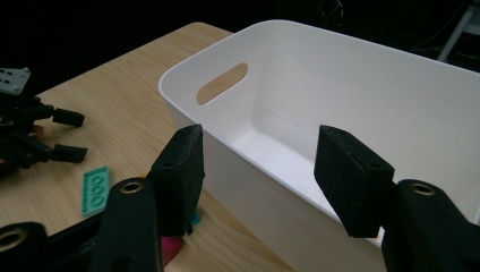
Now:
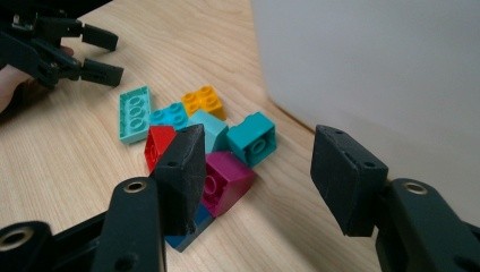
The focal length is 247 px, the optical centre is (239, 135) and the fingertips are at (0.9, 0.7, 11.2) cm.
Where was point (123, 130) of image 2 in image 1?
[85, 206]
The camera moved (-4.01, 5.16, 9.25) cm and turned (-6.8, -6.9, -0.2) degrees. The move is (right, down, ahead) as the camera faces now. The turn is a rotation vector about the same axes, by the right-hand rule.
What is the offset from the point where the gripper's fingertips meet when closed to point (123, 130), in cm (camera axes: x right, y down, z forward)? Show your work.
In image 1: (85, 206)
Lens distortion: small
Without the rotation = (85, 206) rotated by (6.8, 6.9, 0.2) degrees = (127, 171)
Shift in y = 171 - 130 = 41 px
Pixels from centre = 171 - 135 = 36 px
Depth = (focal length · move down - pixels from centre · move ahead) / shift = (247 · 5.16 - 36 · 9.25) / 41 = (1274.52 - 333) / 41 = 941.52 / 41 = 23.0 cm
Right of the camera = (x - centre x) · depth / focal length = (123 - 239) · 23.0 / 247 = -10.8 cm
Down from the camera = (y - centre y) · depth / focal length = (130 - 135) · 23.0 / 247 = -0.5 cm
From the fingertips = (right, down, depth) - fingertips = (-10.8, -0.5, 23.0) - (0.9, 0.7, 11.2) = (-11.7, -1.2, 11.8) cm
Would the fingertips close on that exact spot? no
